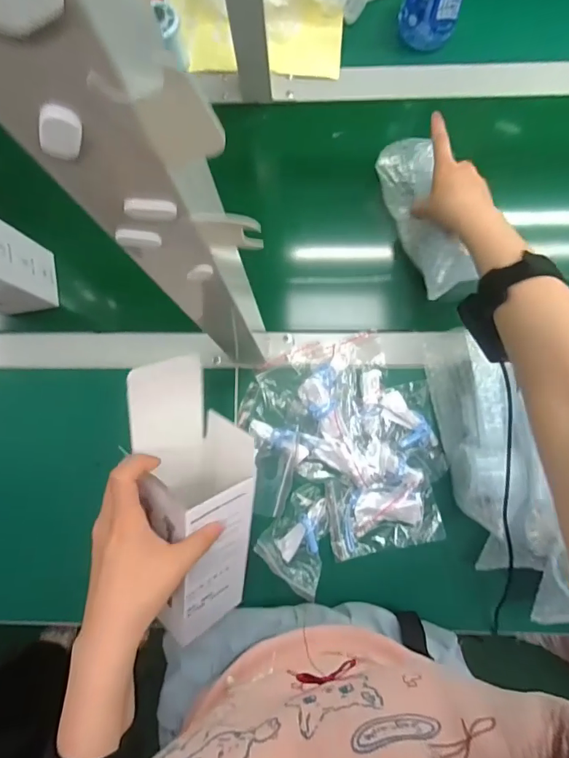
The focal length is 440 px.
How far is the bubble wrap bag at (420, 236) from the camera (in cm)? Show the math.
Opposite edges: (397, 140), (453, 297)
Actual span ~ 18.8 cm
Span in pixels = sqrt((453 - 397)**2 + (297 - 140)**2) = 167 px
Distance = focal length * actual span / span in pixels = 440 * 18.8 / 167 = 49.5 cm
